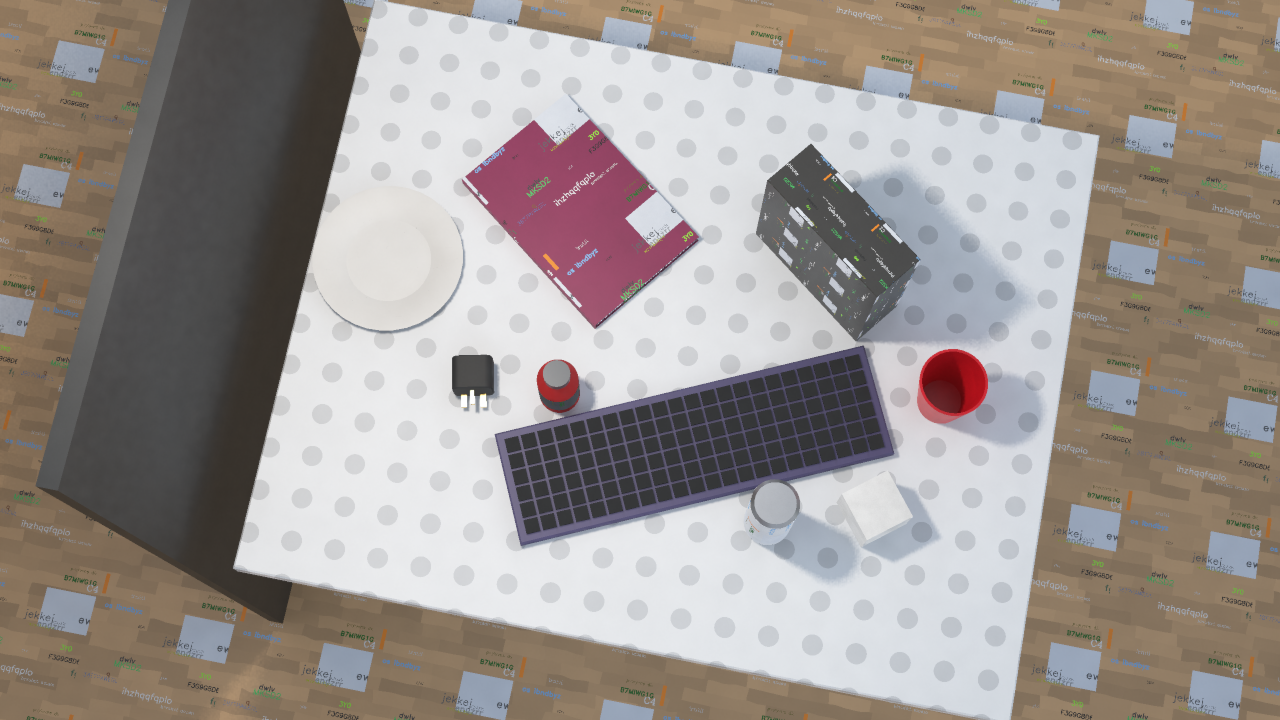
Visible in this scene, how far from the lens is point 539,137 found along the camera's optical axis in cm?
229.7

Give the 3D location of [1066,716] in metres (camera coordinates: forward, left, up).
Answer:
(2.759, -0.601, -0.502)

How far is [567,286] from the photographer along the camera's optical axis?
2255mm

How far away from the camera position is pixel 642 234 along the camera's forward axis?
2.27 metres

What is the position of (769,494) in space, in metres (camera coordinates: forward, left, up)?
(2.080, -0.137, -0.143)

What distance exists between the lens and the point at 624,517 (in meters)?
2.19

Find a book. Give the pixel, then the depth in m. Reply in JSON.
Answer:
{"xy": [580, 210], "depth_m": 2.276}

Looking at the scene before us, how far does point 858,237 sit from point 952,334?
0.24m

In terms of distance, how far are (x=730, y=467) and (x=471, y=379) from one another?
308mm

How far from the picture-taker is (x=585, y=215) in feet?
7.46

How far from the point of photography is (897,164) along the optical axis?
2.31 metres

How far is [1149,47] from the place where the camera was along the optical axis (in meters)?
2.99

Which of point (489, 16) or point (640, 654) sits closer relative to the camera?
point (640, 654)

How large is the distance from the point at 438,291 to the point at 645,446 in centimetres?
30.0

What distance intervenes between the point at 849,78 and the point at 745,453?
0.96 meters

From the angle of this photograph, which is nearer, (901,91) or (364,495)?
(364,495)

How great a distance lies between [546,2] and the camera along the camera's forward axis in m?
3.01

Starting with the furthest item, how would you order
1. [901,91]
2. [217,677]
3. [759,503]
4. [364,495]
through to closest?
1. [901,91]
2. [217,677]
3. [364,495]
4. [759,503]

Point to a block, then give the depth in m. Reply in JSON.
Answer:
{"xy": [874, 508], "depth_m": 2.154}
